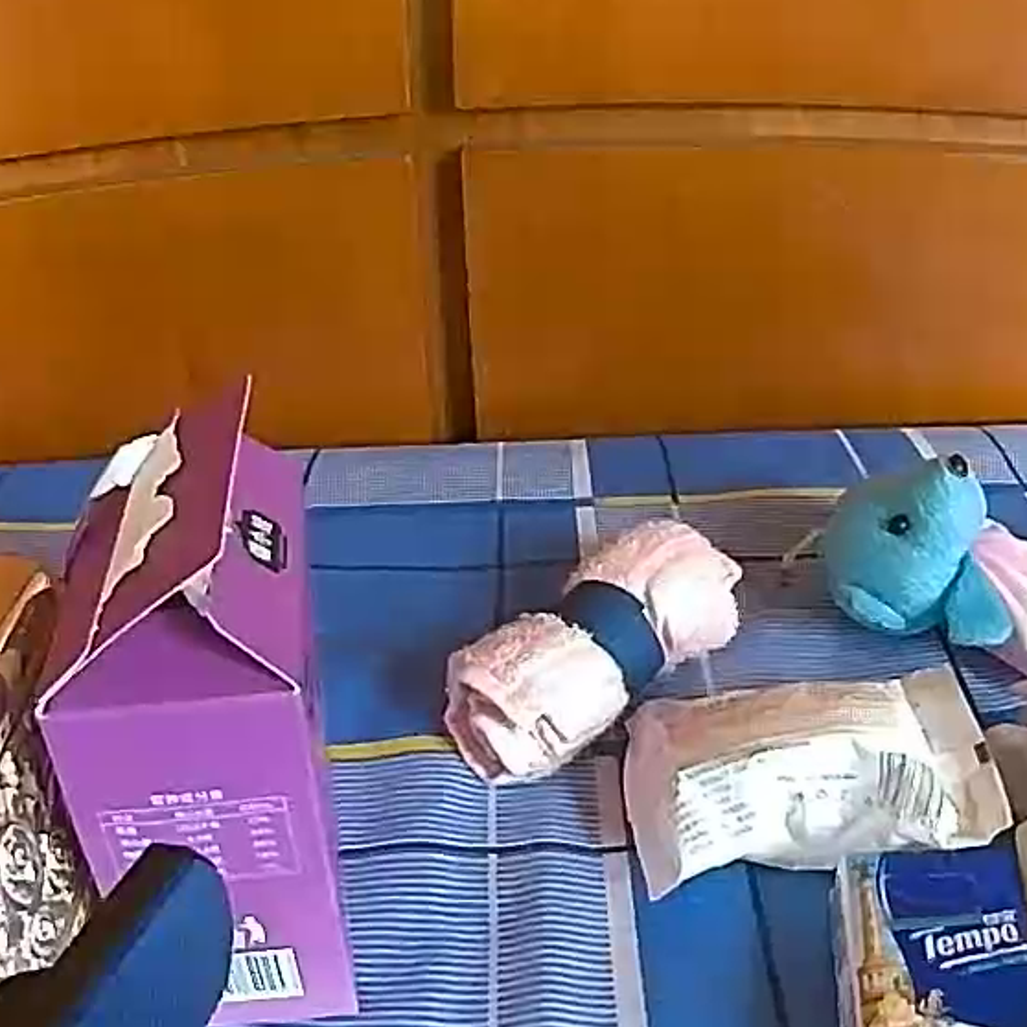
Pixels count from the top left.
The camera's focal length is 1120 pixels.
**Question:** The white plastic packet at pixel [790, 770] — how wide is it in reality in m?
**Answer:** 0.061

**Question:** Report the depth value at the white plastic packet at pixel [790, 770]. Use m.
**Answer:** 0.340

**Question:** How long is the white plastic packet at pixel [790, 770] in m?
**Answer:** 0.118

